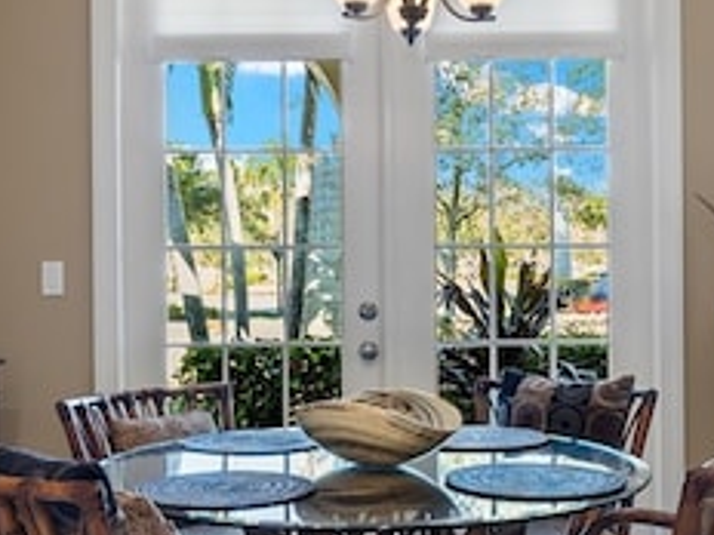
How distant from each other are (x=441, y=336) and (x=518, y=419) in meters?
0.90

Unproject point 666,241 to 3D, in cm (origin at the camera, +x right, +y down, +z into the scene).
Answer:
(112, -9, 390)

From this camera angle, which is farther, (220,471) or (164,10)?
(164,10)

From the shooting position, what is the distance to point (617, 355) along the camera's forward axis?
402 cm

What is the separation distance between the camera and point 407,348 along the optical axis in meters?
3.96

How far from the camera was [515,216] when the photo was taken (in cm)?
400

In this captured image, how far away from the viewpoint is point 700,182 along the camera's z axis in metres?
3.91

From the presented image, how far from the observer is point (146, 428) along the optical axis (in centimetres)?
301

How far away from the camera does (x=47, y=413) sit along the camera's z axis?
12.6 feet

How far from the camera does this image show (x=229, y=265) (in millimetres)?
3973

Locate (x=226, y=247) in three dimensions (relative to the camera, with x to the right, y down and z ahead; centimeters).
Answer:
(-47, -7, 397)

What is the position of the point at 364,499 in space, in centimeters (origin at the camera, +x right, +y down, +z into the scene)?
(2, 46, 217)

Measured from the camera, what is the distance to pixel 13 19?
388 cm

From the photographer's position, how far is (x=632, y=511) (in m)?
2.50

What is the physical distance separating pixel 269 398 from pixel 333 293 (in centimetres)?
45

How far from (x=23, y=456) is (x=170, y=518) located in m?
0.41

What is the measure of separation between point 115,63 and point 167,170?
0.42m

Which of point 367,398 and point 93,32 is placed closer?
point 367,398

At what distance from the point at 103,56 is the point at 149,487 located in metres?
2.05

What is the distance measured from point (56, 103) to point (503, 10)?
165 centimetres

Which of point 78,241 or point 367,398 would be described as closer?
point 367,398
